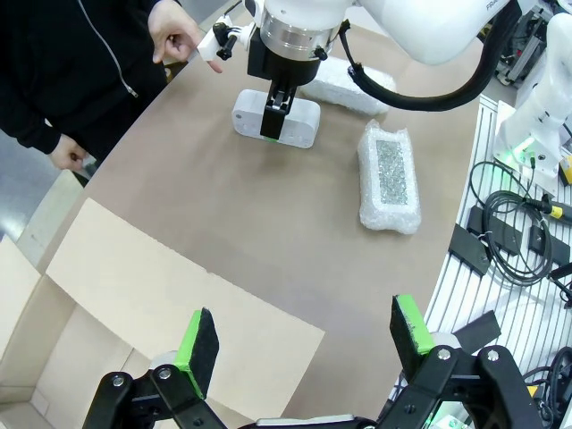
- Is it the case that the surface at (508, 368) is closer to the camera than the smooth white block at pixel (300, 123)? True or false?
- true
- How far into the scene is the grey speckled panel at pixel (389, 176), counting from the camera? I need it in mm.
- about 461 millimetres
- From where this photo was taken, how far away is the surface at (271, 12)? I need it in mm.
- about 261 millimetres
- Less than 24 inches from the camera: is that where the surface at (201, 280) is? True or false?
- true
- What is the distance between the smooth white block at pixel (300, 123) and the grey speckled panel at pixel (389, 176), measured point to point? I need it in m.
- about 0.155 metres
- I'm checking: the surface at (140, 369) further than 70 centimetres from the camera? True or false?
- false
